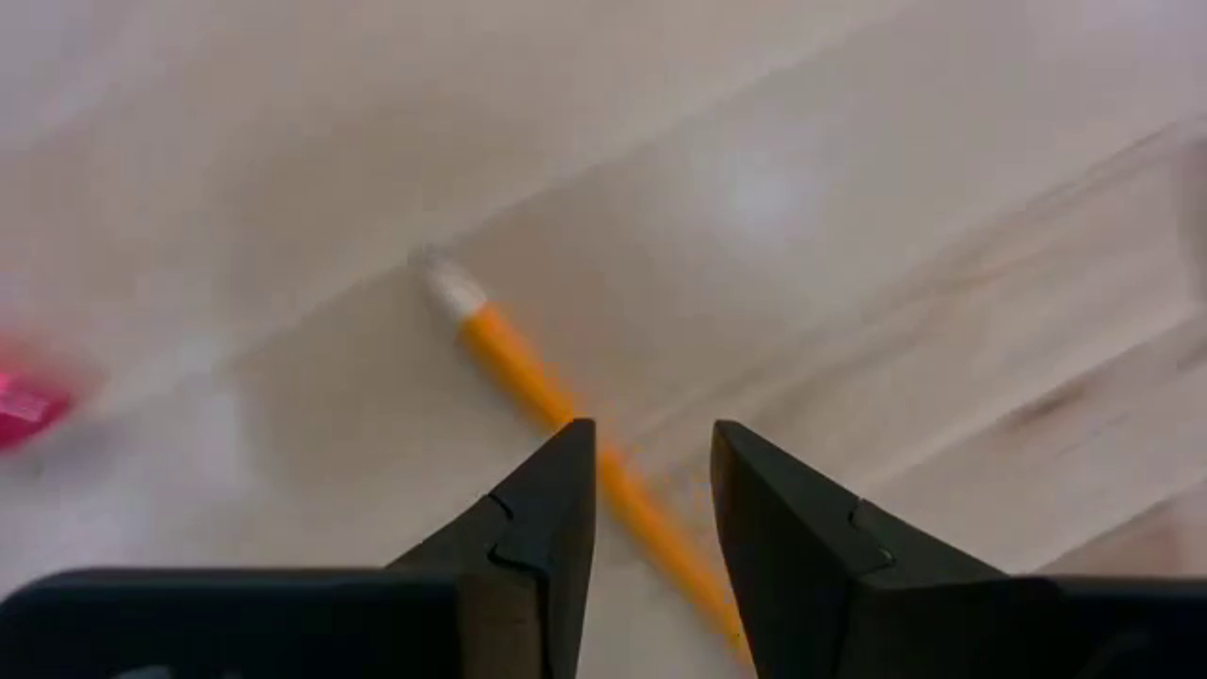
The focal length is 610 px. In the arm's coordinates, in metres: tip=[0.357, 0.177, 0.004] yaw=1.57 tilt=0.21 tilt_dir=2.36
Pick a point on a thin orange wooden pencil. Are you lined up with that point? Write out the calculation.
Thin orange wooden pencil: pixel (496, 346)
Where the gripper would land: (645, 421)
Gap right in the image ≈ -0.029 m
Gap up in the image ≈ 0.017 m
Image right, in the arm's axes = (cos(yaw), sin(yaw)) = (cos(1.57), sin(1.57)) = (0.001, 1.000)
Image up, in the arm's axes = (-sin(yaw), cos(yaw)) = (-1.000, 0.001)
Move = gap right × image right + gap up × image up = -0.029 × (0.001, 1.000) + 0.017 × (-1.000, 0.001) = (-0.017, -0.029) m
New position = tip + move = (0.357, 0.177) + (-0.017, -0.029) = (0.340, 0.148) m
Length of the move = √((-0.017)² + (-0.029)²) = 0.034 m
Lined up (within 0.02 m)? 0.034 ≥ 0.02, so no
